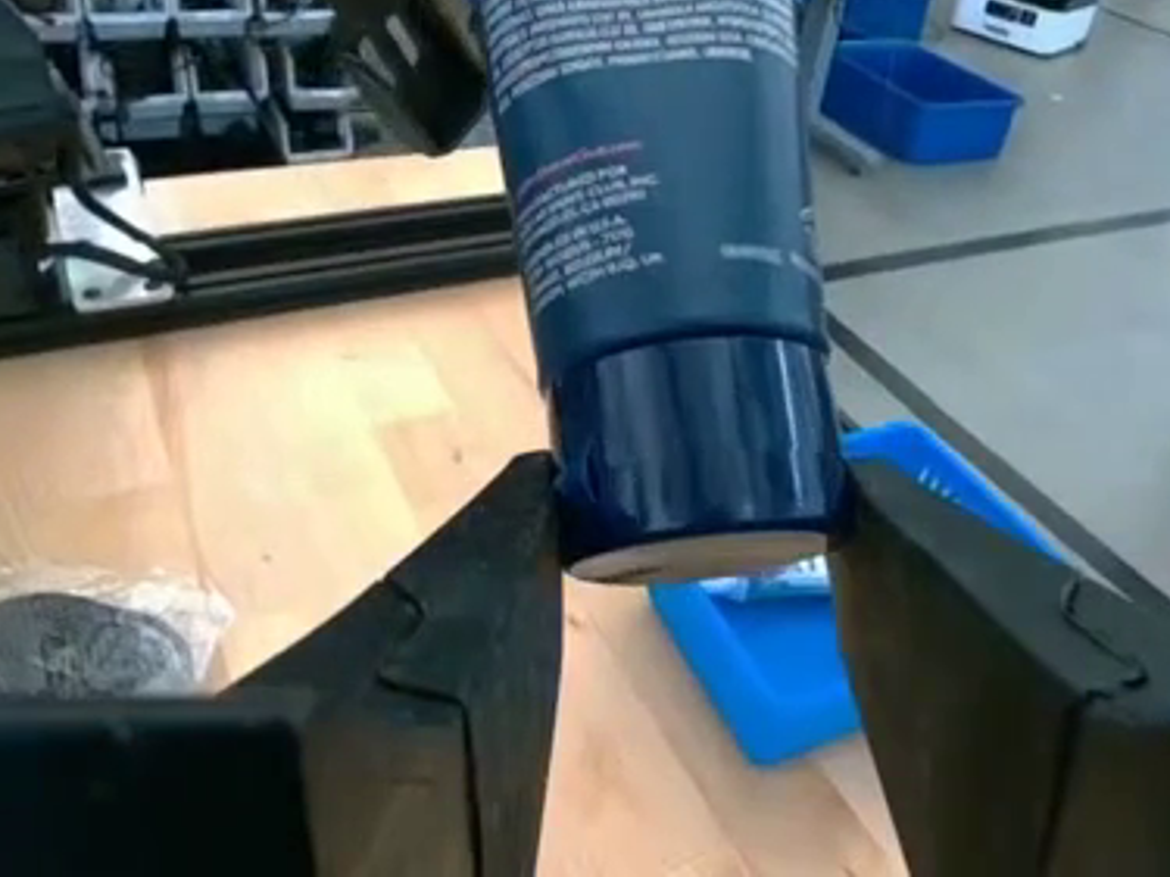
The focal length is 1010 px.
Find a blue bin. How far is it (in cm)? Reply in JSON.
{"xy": [915, 101], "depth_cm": 303.8}
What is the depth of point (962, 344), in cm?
226.7
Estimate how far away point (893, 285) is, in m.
2.468
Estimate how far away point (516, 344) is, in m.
0.578
